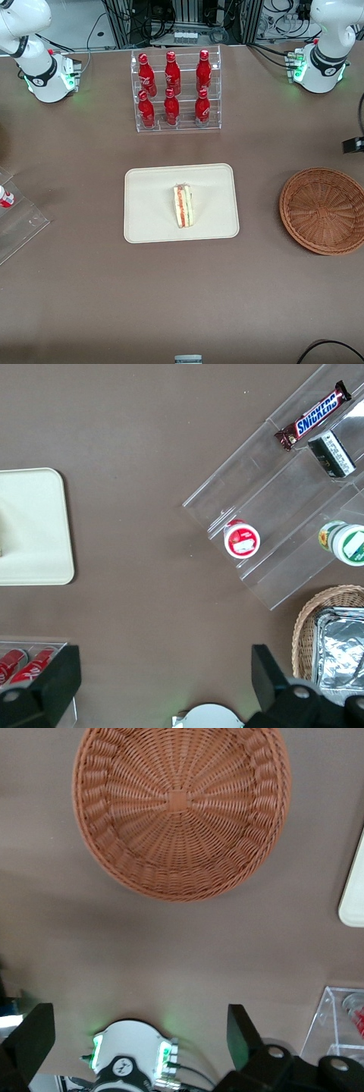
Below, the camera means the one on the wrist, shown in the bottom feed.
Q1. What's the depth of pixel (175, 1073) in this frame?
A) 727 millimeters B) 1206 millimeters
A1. A) 727 millimeters

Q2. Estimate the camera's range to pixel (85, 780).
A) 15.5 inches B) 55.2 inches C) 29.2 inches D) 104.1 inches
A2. A) 15.5 inches

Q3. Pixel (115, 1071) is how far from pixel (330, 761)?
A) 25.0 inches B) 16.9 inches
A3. A) 25.0 inches

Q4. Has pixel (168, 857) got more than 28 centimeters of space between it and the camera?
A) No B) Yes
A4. B) Yes

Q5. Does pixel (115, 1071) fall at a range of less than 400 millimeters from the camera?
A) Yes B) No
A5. B) No

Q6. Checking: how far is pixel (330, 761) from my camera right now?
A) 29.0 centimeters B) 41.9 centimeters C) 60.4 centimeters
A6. B) 41.9 centimeters

